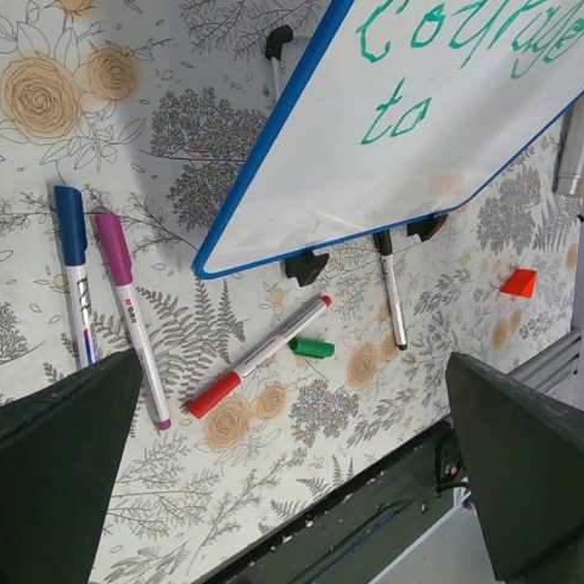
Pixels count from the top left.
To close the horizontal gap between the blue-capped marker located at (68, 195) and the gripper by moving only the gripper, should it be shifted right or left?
Left.
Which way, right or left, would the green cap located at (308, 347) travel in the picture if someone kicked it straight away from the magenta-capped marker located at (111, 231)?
Right.
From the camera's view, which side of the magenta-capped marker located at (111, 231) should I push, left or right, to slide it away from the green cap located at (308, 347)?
Right.
